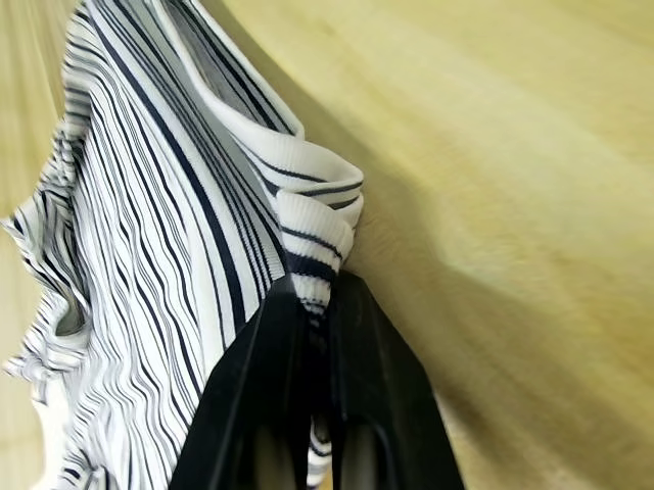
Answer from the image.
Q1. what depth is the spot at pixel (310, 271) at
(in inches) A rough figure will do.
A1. The spot at pixel (310, 271) lies at roughly 3 inches from the camera.

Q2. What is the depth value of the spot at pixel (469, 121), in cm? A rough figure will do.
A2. The depth of the spot at pixel (469, 121) is 8 centimeters.

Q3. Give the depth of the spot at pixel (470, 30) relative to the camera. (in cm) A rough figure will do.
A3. From the viewpoint of this photo, the spot at pixel (470, 30) is 8 centimeters away.

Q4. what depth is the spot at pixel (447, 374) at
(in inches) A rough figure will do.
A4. The range from the camera to the spot at pixel (447, 374) is 3 inches.

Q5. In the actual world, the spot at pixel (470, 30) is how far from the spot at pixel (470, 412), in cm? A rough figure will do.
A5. distance from the spot at pixel (470, 30) to the spot at pixel (470, 412) is roughly 10 centimeters

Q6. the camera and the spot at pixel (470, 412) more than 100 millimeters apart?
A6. No.

